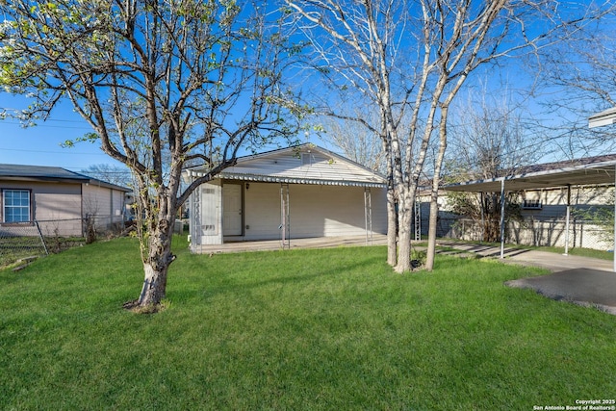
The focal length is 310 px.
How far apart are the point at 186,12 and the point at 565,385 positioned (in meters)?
5.63

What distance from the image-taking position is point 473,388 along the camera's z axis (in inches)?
98.2

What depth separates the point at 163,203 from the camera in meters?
4.50

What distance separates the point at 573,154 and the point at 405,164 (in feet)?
12.8

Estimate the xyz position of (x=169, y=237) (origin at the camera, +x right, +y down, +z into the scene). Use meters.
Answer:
(-2.06, 0.47, 4.57)

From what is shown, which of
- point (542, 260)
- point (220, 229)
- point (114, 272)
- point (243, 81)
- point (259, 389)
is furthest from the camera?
point (220, 229)

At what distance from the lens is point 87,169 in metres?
32.5

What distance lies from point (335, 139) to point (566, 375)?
19087 mm

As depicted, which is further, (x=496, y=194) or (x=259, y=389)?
(x=496, y=194)

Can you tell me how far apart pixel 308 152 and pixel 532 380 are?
35.4 ft

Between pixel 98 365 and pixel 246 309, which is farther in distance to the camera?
pixel 246 309

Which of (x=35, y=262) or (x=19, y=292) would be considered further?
(x=35, y=262)

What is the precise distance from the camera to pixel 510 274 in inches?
255

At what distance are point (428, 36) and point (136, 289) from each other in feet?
25.5

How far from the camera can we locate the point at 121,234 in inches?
565

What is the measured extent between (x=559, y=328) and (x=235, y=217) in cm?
1067

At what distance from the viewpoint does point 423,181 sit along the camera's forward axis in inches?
607

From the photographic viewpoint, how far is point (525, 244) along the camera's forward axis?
12664mm

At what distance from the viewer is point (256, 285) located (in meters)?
5.72

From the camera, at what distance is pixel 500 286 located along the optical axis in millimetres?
5480

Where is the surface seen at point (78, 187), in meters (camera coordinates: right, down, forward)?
(-10.55, -0.84, 14.10)

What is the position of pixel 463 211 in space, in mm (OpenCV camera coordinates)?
(7475, 278, 14750)

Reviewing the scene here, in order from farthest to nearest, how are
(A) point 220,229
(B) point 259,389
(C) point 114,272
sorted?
(A) point 220,229, (C) point 114,272, (B) point 259,389
